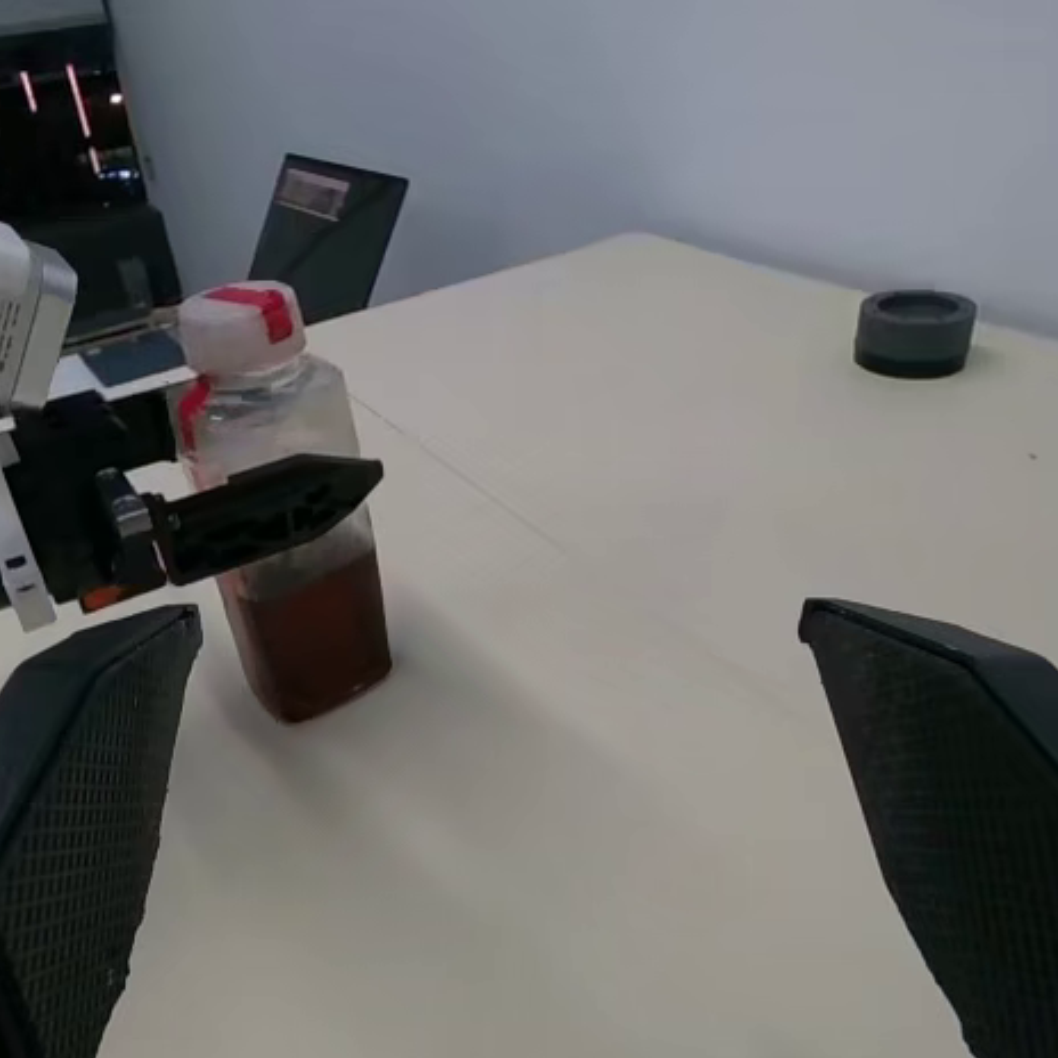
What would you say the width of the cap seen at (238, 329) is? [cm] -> It's about 4.0 centimetres across.
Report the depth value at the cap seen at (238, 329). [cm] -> Its depth is about 28.9 centimetres.
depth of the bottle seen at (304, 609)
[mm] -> Depth: 333 millimetres.
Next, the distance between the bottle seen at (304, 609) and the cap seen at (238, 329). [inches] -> About 4.1 inches, straight-line.
